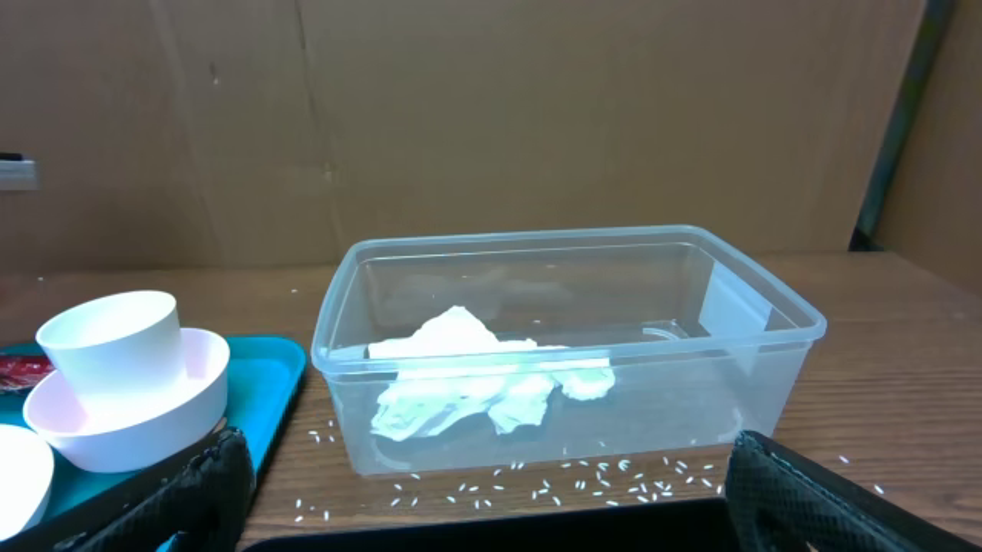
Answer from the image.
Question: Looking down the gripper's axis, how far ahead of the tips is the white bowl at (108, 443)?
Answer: Approximately 15.2 cm

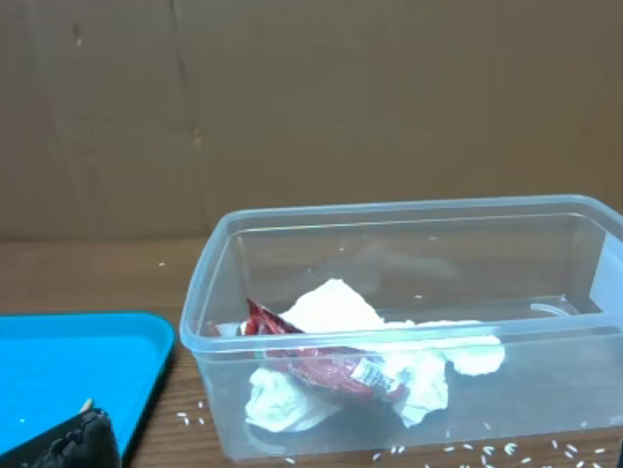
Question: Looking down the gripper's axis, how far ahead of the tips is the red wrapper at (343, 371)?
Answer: Approximately 16.8 cm

